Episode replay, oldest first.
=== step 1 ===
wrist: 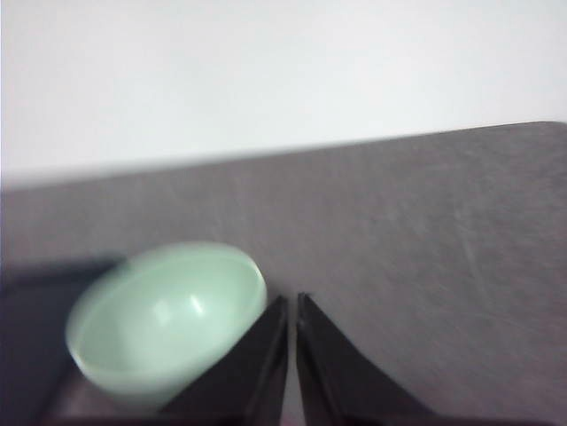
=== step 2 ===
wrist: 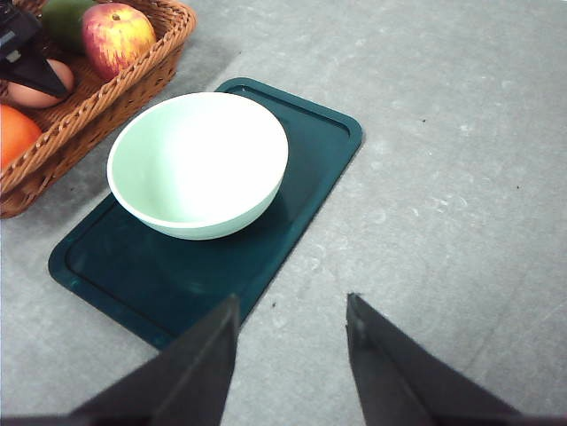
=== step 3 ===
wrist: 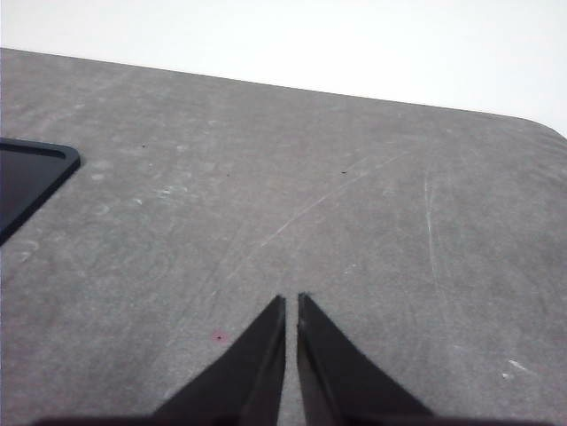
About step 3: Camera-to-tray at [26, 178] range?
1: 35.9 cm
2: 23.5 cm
1
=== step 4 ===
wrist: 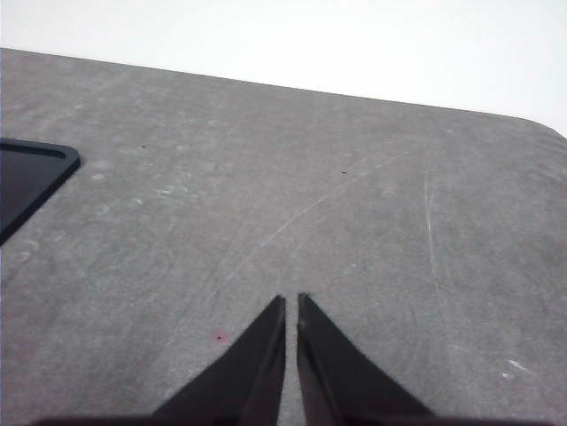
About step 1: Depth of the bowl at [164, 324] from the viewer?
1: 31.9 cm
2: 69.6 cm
1
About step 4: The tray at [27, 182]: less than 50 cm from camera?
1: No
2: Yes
2
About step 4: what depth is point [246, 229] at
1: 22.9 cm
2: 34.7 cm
2
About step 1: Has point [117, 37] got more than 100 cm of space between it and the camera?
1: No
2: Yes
1
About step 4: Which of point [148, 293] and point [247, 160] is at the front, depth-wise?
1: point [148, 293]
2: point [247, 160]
1
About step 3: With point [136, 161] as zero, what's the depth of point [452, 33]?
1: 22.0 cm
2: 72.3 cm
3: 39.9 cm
1
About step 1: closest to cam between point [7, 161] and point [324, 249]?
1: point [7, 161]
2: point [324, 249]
2
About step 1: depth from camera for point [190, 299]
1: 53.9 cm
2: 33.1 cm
2
